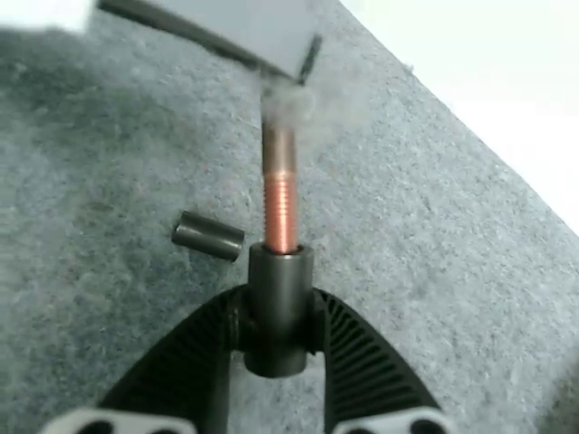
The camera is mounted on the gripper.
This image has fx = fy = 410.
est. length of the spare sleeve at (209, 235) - 3.4 cm
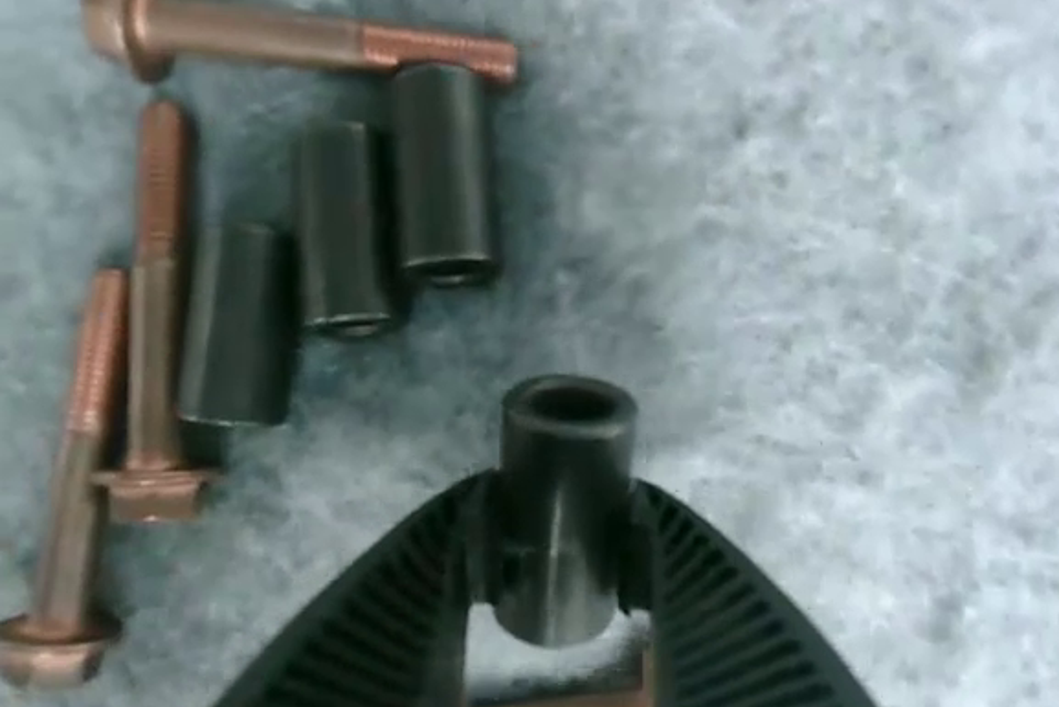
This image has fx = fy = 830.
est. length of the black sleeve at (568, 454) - 3.8 cm
